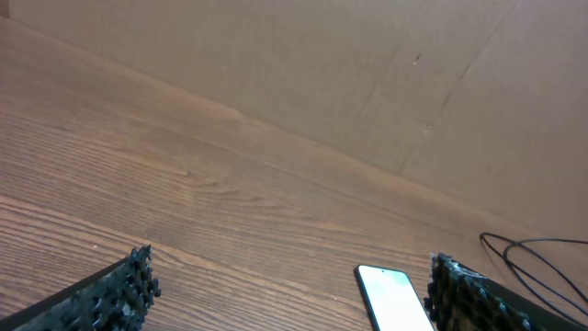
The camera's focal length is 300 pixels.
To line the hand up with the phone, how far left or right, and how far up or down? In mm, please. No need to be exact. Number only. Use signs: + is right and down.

+112, +213

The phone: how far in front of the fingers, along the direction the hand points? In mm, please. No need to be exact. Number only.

148

